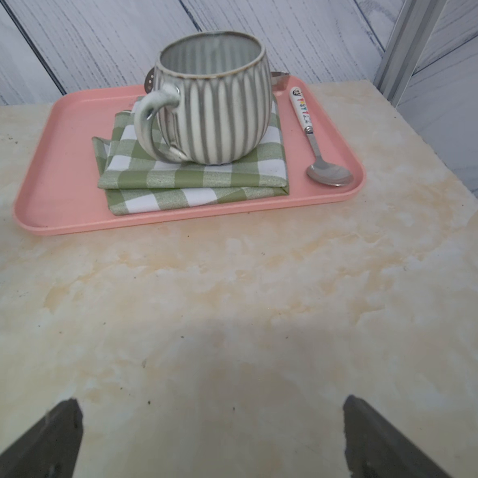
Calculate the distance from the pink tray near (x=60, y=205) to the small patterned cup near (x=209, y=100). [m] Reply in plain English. I get 0.157 m.
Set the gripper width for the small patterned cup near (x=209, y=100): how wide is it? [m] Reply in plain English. About 0.095 m.
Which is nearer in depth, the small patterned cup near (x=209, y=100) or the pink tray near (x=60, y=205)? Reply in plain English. The small patterned cup is closer.
